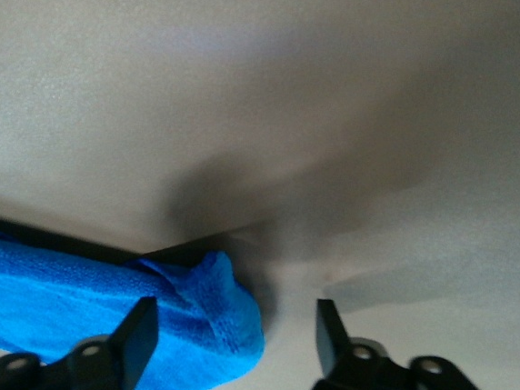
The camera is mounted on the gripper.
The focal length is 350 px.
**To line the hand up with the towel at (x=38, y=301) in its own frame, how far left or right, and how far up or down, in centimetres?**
Shift 14.0 centimetres left and 2.7 centimetres down.

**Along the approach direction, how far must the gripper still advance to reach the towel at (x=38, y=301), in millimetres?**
Close to 71 millimetres.

